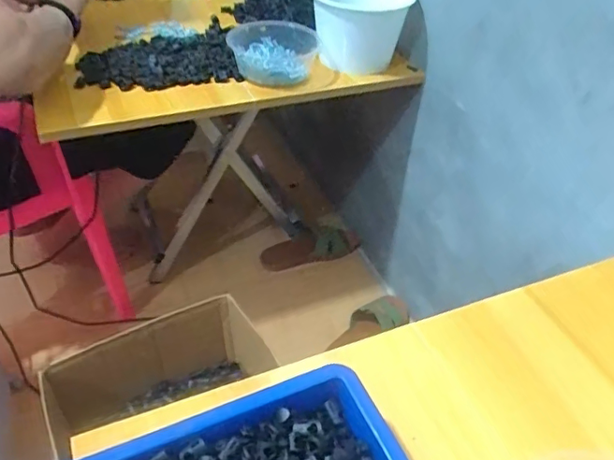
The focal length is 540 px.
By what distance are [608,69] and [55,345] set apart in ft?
3.330

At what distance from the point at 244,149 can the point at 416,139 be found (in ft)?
1.730

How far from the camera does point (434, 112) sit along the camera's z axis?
0.910m

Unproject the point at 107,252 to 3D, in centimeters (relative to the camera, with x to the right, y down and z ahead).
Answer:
(-37.2, 4.3, 100.8)

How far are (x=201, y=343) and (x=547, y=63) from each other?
0.640m

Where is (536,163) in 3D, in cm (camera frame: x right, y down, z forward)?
(31.5, -9.2, 74.1)

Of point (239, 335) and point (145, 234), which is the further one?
point (145, 234)

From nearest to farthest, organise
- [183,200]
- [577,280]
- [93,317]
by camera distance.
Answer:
[577,280] → [93,317] → [183,200]

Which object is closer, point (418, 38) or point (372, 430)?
point (372, 430)

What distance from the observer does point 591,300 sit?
1.765ft

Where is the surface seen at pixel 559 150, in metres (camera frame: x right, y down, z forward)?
(0.325, -0.103, 0.697)

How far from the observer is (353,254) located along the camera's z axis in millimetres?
1273

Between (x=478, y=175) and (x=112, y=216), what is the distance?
92.2cm

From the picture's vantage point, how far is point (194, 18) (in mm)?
1060

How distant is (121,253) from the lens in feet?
4.793

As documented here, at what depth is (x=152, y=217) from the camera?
1415mm

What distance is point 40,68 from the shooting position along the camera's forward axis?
719mm

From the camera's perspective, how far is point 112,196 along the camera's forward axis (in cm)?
132.4

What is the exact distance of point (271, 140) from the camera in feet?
4.387

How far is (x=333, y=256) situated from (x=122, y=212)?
55.2cm

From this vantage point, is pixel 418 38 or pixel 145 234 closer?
pixel 418 38

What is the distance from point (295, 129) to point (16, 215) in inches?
26.74

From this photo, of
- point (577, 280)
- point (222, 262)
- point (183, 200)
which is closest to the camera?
point (577, 280)
